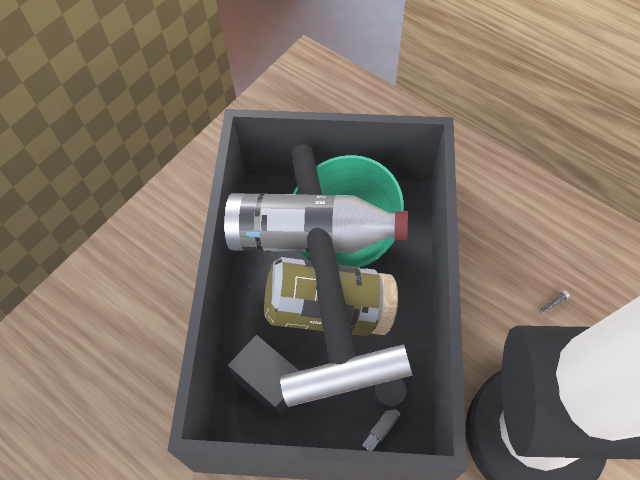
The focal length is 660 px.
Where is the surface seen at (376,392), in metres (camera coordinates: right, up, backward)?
(0.058, -0.156, -0.671)

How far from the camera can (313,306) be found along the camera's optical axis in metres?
0.621

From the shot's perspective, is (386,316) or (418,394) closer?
(386,316)

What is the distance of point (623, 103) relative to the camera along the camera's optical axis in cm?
107.9

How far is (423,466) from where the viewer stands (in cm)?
56.3

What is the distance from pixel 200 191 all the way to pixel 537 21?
0.630 meters

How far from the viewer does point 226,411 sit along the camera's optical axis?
2.316ft

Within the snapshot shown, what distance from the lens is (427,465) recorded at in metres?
0.564

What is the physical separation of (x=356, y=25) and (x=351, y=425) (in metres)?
1.833

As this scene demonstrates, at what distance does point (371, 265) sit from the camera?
78.4 cm

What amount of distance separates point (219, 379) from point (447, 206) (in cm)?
31.1

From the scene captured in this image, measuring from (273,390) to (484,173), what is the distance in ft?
1.305

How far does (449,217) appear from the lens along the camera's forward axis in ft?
2.225

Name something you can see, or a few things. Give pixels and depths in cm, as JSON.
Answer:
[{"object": "jar", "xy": [302, 300], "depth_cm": 61.8}, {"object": "plug", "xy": [381, 429], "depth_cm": 67.9}]

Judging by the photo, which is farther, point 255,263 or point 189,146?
point 189,146

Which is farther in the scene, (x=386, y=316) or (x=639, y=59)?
(x=639, y=59)

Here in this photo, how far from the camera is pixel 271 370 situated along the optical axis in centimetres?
66.7

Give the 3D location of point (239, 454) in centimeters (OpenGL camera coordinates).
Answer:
(-7.0, -18.7, -57.1)
